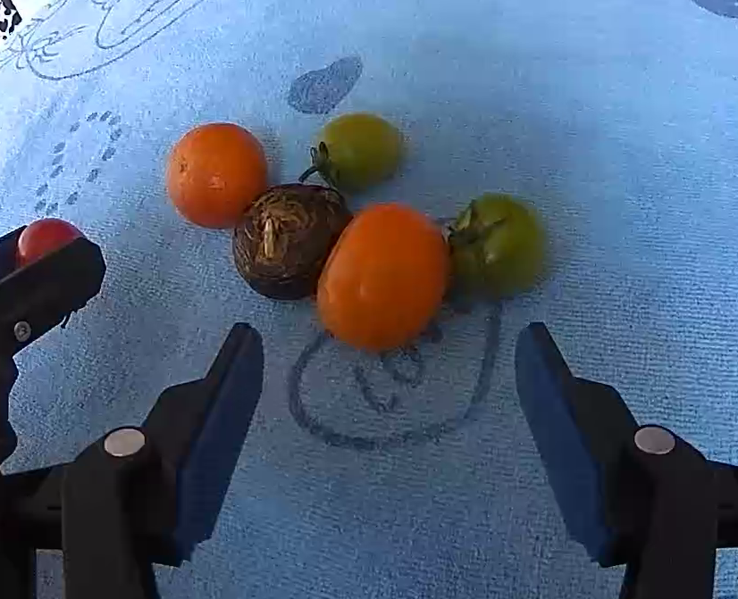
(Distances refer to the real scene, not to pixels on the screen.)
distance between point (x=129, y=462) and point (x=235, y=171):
12.6cm
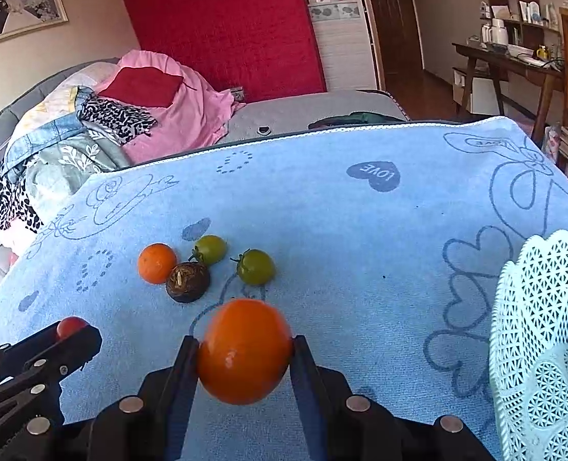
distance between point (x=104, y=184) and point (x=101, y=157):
56.7cm
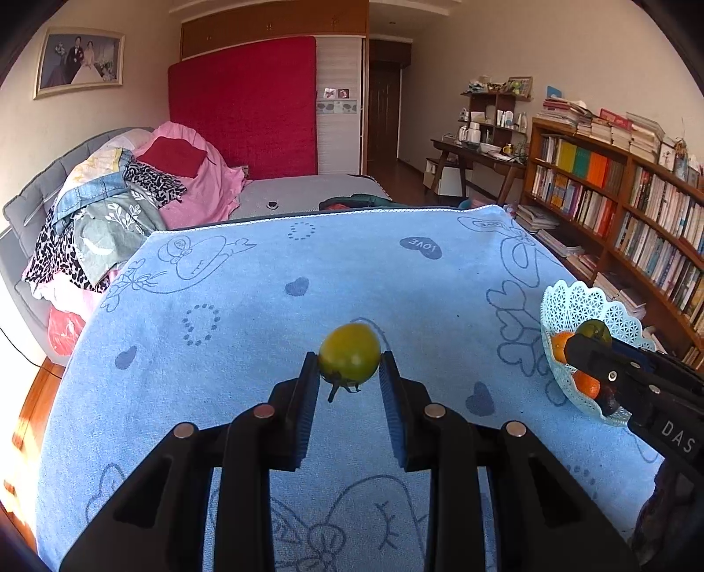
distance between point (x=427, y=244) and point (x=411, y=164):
461.2cm
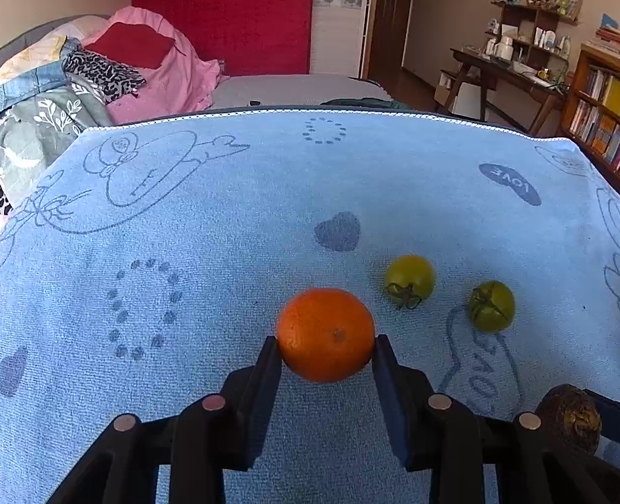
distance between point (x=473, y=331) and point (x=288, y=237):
12.8cm
